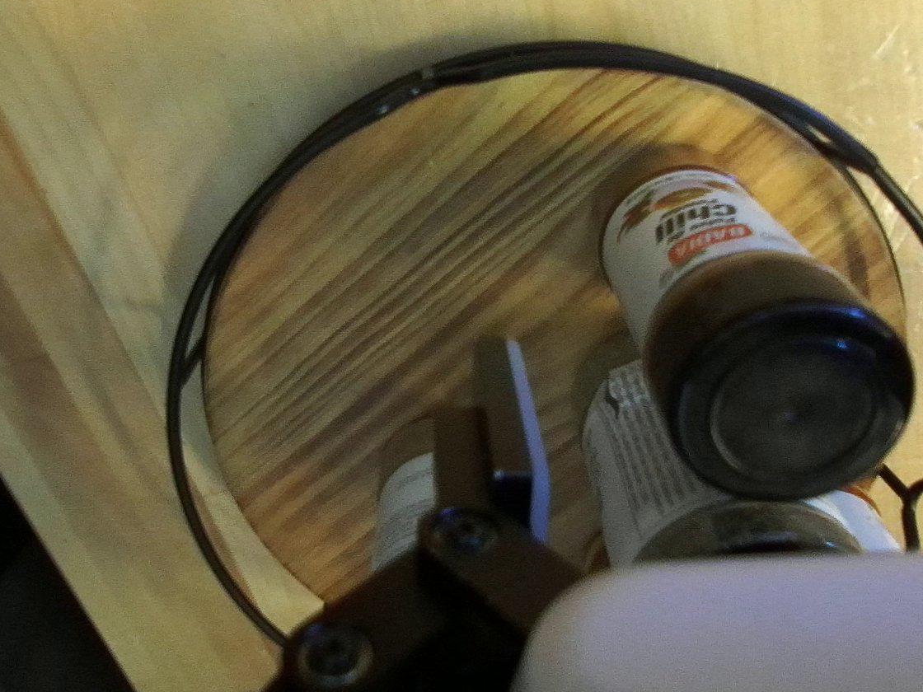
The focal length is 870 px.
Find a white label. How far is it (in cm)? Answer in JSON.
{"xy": [686, 220], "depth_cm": 20.3}
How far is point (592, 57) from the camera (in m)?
0.236
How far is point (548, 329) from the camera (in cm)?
27.3
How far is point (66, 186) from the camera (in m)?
0.288
